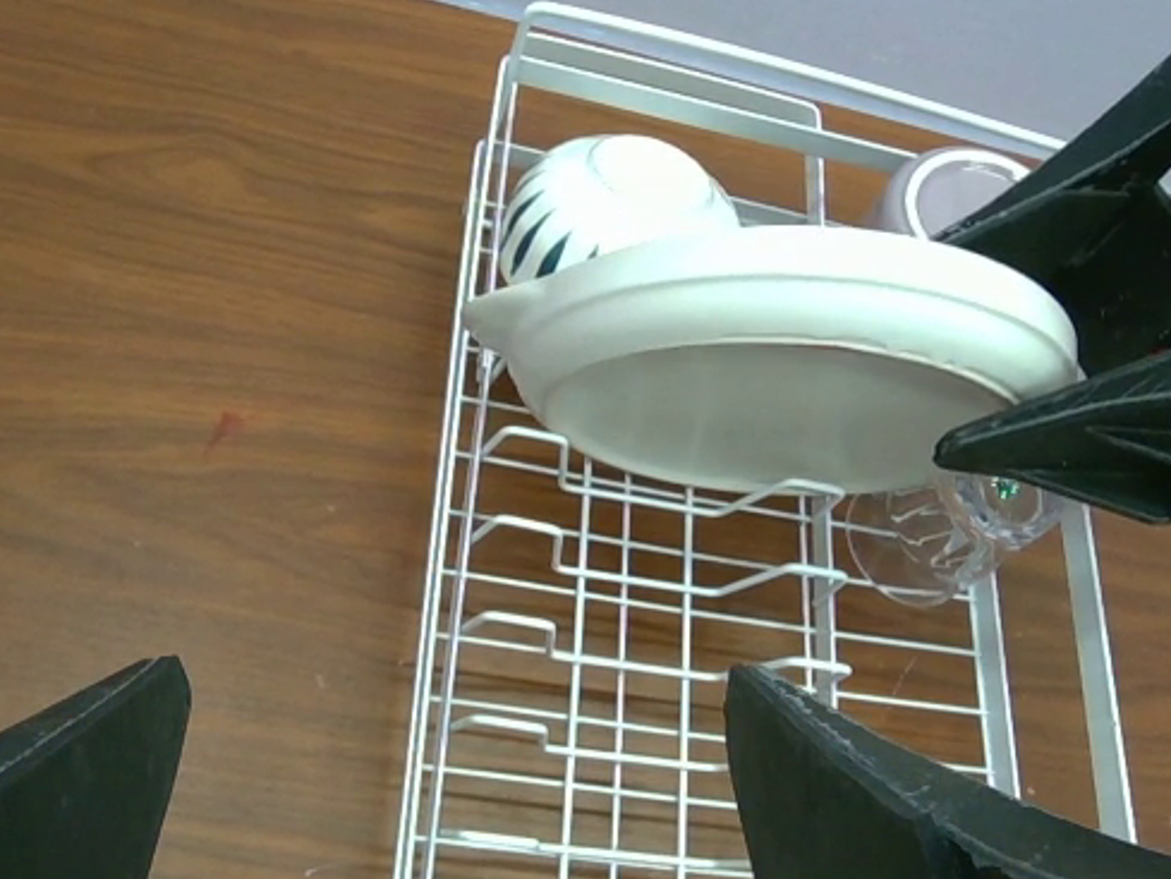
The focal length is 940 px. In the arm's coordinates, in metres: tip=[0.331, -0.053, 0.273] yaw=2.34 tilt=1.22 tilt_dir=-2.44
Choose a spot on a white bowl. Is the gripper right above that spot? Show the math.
White bowl: at (602, 192)
Spot straight below the gripper: (355, 814)
Error right in the picture ≈ 0.080 m
Error up in the picture ≈ 0.236 m
Picture right, in the arm's axes = (cos(yaw), sin(yaw)) = (cos(2.34), sin(2.34)) = (-0.696, 0.718)
Picture up, in the arm's axes = (-sin(yaw), cos(yaw)) = (-0.718, -0.696)
Move = error right × picture right + error up × picture up = 0.080 × (-0.696, 0.718) + 0.236 × (-0.718, -0.696) = (-0.225, -0.107) m
Goal = tip + move = (0.331, -0.053) + (-0.225, -0.107) = (0.106, -0.160) m
Distance to move = √((-0.225)² + (-0.107)²) = 0.249 m
Lined up (within 0.02 m)? 0.249 ≥ 0.02, so no
